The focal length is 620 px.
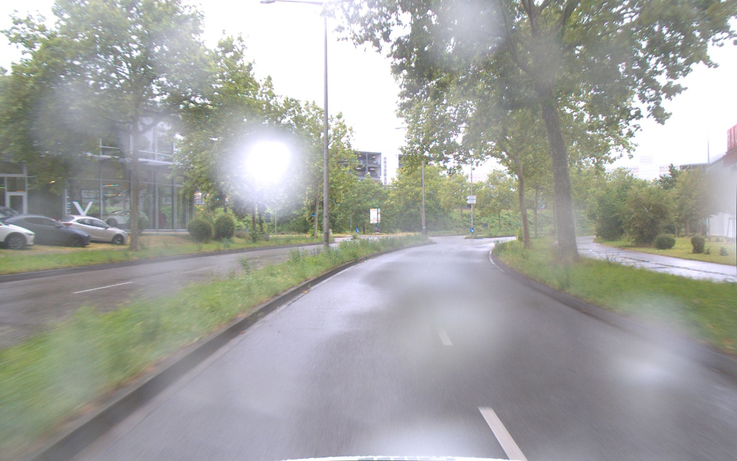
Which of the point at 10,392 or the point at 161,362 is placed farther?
the point at 161,362

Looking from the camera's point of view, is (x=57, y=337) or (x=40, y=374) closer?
(x=40, y=374)

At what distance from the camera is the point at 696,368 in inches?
277

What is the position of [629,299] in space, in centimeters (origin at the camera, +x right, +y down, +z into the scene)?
(481, 130, 1170)

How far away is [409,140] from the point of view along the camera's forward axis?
121ft

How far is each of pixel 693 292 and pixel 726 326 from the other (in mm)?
4538

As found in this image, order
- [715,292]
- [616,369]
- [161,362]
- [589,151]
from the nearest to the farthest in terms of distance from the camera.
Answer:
[161,362] < [616,369] < [715,292] < [589,151]

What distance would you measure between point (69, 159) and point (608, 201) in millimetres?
37588

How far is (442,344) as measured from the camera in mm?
8267

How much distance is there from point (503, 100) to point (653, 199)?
1828 cm

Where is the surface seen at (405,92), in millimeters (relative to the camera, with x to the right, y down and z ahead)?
(1099, -4577, 22165)

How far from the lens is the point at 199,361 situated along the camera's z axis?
6.87m

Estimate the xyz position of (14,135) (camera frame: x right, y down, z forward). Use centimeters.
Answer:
(-1426, -345, 2454)

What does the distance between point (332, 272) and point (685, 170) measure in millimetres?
66557

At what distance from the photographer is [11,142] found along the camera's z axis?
2607cm

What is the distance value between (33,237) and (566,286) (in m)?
25.5

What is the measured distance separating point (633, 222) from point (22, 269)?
35.2 m

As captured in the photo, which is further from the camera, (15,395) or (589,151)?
(589,151)

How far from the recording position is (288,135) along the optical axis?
39.8 metres

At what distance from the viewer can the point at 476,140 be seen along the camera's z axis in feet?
132

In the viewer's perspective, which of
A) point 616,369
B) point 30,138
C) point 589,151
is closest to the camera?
point 616,369

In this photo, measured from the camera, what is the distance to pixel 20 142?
24.0m

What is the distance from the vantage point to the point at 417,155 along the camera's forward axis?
37.7m
